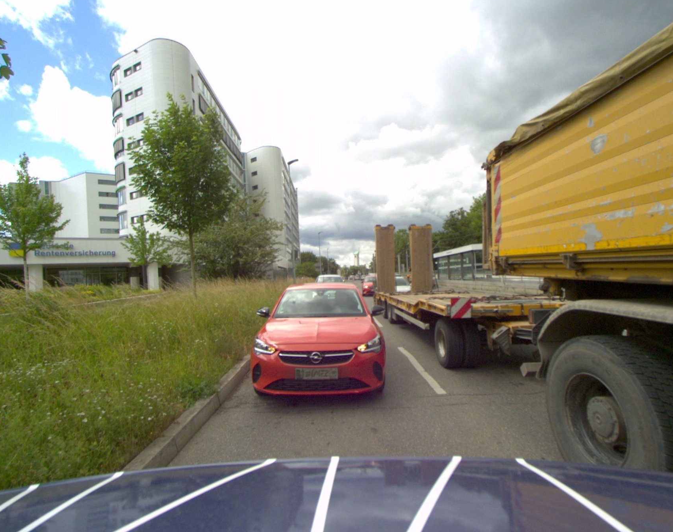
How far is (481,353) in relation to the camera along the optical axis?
5.56 m

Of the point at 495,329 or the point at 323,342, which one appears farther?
the point at 495,329

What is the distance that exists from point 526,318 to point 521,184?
292cm

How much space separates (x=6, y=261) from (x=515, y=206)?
42.0 meters

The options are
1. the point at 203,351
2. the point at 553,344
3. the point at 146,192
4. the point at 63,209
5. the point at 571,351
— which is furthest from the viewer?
the point at 63,209

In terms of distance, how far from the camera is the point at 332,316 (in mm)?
6076

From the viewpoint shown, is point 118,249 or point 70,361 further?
point 118,249

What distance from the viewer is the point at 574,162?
2.30 m

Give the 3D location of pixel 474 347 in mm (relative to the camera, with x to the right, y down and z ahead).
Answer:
(2069, 1225, 5328)

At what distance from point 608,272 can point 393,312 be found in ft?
27.4

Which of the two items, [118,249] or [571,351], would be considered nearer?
[571,351]

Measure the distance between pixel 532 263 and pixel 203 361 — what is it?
456 cm

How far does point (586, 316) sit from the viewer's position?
2858mm

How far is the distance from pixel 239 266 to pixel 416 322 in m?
17.0

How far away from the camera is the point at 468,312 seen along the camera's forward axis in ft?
18.8

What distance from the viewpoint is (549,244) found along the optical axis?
2.58 m

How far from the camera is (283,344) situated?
4.32 metres

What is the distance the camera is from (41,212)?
52.5ft

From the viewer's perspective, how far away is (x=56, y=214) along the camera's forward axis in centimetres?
1672

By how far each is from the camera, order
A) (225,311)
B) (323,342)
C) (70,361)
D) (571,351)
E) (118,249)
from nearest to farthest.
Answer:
(571,351) < (323,342) < (70,361) < (225,311) < (118,249)

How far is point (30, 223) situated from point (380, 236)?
15025 mm

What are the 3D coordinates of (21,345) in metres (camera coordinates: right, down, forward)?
(-5.09, 1.29, 5.78)

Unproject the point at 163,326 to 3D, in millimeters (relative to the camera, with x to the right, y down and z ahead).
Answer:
(-3134, 1104, 6499)
